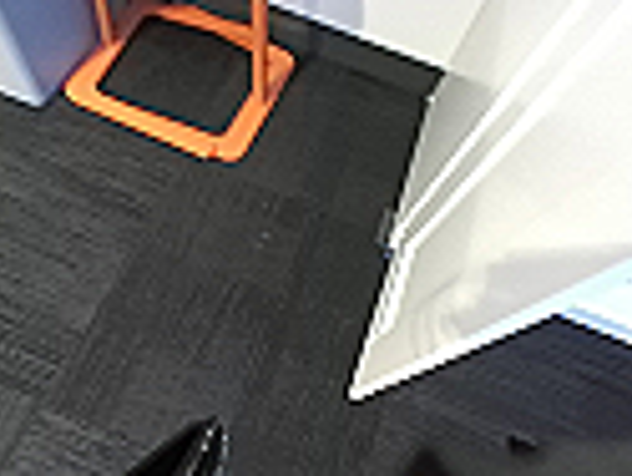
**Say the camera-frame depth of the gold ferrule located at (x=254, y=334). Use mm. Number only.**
Not in the image

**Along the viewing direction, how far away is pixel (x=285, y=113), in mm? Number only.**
1177

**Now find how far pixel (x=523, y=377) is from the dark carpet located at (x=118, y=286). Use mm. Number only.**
878

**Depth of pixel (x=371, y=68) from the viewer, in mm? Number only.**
1303

